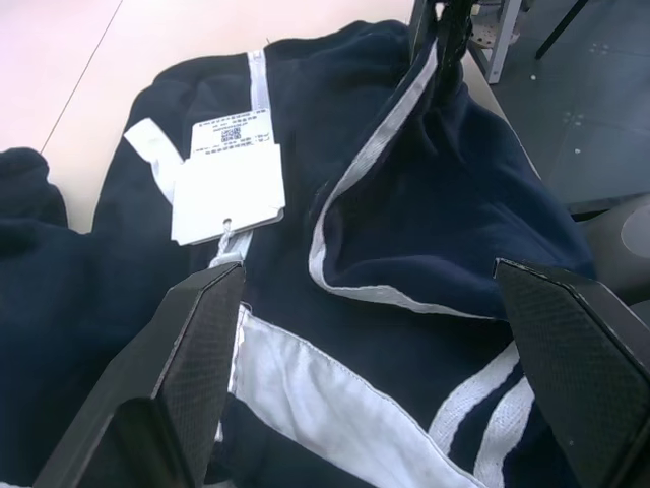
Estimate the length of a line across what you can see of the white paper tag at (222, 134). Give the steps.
Real span ≈ 5.3 cm
Endpoints: (192, 140), (271, 125)
Span in pixels = √((271 - 192)² + (140 - 125)²) = 80 px
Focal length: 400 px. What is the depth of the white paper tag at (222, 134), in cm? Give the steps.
Distance = focal length × real span / span in pixels = 400 × 5.3 / 80 = 26.5 cm
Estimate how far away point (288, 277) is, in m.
0.211
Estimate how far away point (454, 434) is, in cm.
15.5
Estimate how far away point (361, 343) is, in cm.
18.8
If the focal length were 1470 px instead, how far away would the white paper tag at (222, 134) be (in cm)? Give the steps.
Distance = focal length × real span / span in pixels = 1470 × 5.3 / 80 = 97.4 cm
